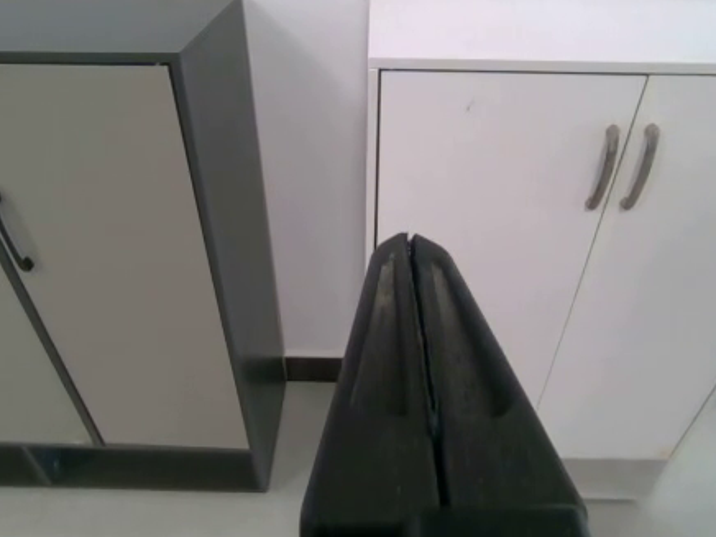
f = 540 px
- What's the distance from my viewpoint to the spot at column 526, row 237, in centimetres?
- 59.8 centimetres
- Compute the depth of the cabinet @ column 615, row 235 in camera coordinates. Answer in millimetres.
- 591 millimetres
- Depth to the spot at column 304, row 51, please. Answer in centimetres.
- 75.1 centimetres
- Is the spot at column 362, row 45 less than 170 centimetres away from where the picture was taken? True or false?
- True
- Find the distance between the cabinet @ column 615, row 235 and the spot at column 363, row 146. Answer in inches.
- 15.4 inches
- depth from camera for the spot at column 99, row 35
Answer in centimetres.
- 54.5 centimetres
